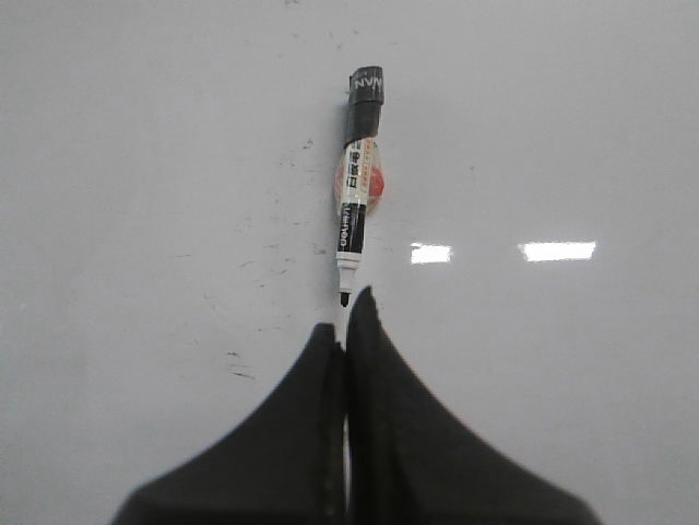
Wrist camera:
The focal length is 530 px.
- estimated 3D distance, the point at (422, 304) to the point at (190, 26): 22.9cm
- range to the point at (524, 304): 32.1cm
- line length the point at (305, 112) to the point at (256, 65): 4.4cm
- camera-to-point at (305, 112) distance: 33.8cm
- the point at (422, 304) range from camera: 32.4cm
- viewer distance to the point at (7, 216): 33.9cm
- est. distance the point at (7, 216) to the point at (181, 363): 14.5cm
